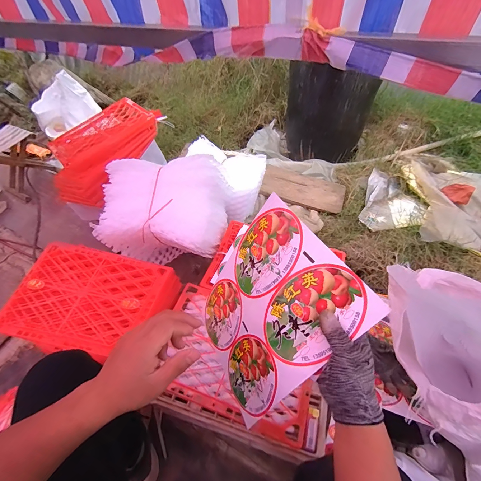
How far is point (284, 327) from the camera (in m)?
0.43
